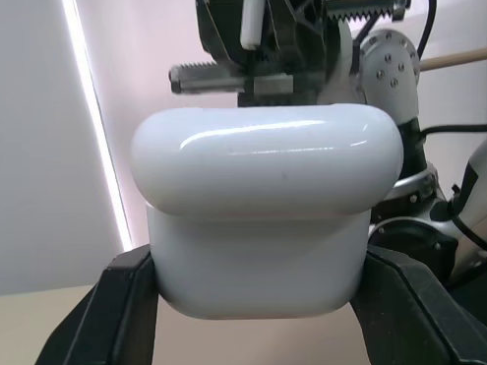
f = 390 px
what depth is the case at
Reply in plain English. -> That's 7 centimetres.
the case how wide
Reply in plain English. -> Something like 5 centimetres.
